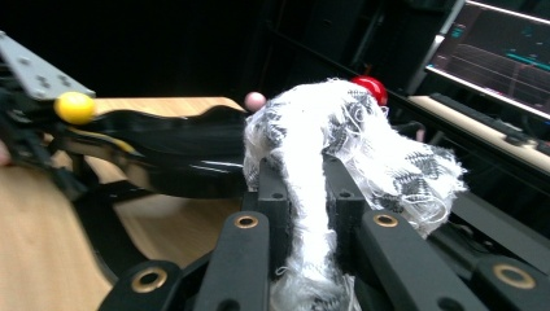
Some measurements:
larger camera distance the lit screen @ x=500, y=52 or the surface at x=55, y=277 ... lit screen @ x=500, y=52
